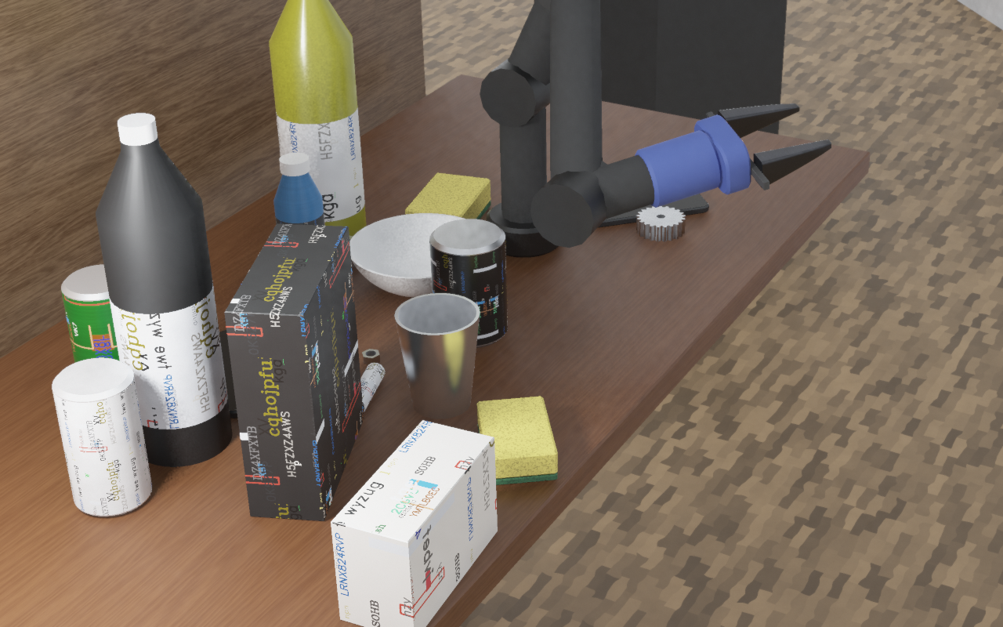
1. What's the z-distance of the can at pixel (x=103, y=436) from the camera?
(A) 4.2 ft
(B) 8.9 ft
A
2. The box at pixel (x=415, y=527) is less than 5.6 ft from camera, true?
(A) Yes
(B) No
A
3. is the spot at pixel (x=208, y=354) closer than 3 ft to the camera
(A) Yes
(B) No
B
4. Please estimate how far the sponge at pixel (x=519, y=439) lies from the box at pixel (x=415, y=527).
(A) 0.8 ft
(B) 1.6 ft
A
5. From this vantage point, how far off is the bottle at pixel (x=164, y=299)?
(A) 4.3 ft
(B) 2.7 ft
A
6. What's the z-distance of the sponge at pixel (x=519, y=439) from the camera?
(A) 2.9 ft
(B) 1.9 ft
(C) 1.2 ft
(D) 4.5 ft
D
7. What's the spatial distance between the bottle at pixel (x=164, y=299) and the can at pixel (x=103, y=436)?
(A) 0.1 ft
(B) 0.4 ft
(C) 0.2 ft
B
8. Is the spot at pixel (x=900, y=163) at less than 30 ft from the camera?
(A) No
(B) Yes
B
